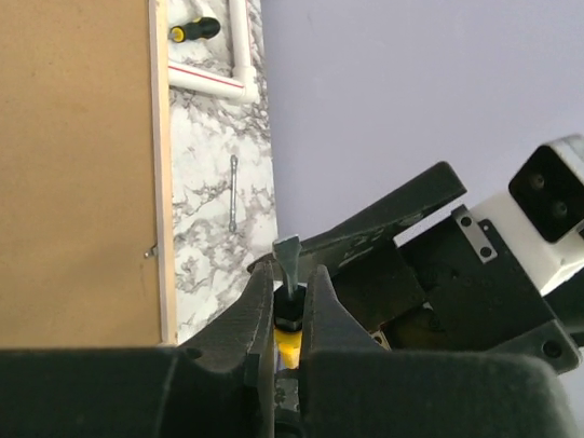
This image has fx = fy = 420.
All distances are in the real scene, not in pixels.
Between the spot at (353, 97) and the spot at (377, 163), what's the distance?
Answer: about 11.7 centimeters
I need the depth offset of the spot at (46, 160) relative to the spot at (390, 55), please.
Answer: about -38.6 centimeters
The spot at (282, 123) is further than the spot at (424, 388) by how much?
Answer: about 71.2 centimeters
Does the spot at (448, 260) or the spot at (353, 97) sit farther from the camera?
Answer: the spot at (353, 97)
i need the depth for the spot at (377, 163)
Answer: about 70.6 centimeters
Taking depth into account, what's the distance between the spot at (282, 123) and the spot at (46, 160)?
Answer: about 49.6 centimeters
